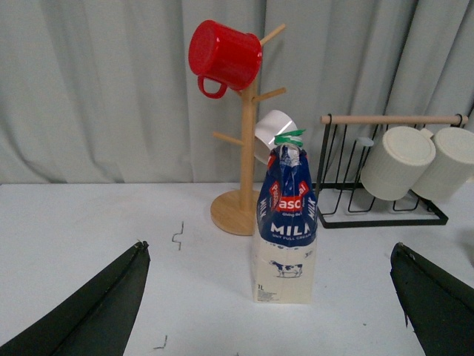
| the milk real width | 67 mm. |
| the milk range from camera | 302 mm. |
